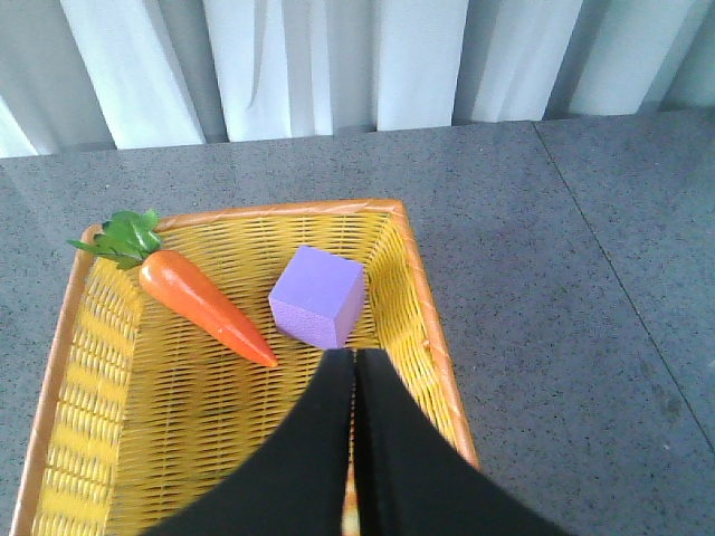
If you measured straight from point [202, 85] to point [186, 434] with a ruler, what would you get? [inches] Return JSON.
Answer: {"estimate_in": 15.2}
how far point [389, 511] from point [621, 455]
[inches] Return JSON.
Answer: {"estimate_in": 17.7}
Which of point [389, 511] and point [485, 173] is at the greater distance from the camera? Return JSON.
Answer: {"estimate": "point [485, 173]"}
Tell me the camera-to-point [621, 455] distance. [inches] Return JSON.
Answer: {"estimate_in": 17.2}
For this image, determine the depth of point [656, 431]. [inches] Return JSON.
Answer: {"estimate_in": 17.7}
